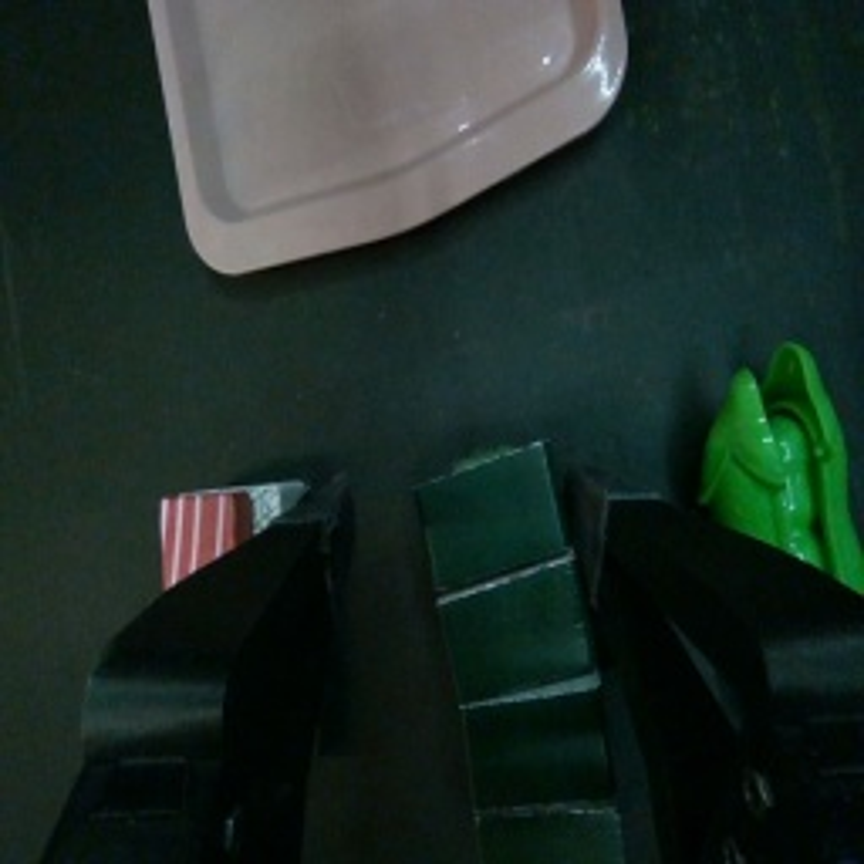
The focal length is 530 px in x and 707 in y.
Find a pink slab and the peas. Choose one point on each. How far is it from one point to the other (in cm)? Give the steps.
Pink slab: at (379, 123), depth ≈ 17.8 cm
Peas: at (788, 457), depth ≈ 13.9 cm
Gap across the image ≈ 13.9 cm
Depth gap = 17.8 - 13.9 = 3.9 cm
Total distance = √(gap across the image² + depth gap²) = √(13.9² + 3.9²) = 14.4 cm
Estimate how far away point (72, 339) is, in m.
0.197
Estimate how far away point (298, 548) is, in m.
0.102
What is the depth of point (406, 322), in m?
0.179
